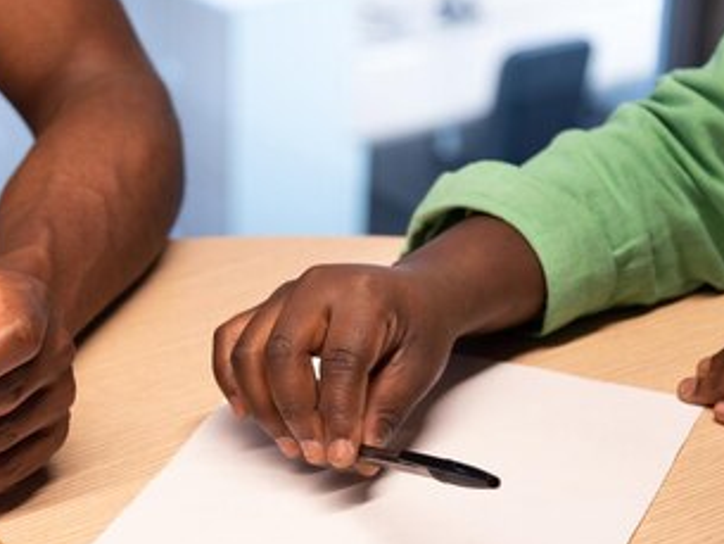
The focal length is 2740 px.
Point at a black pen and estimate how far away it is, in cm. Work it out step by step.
Pixel: (433, 466)
Edges: (362, 450), (499, 483)
Span in pixels = sqrt((499 - 362)^2 + (483 - 450)^2) = 141 px
Actual span ≈ 6.2 cm
Distance = focal length * actual span / span in pixels = 2740 * 6.2 / 141 = 120.5 cm
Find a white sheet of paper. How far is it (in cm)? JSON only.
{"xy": [397, 540], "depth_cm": 117.9}
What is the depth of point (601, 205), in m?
1.398
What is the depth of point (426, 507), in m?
1.205
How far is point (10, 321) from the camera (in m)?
1.203
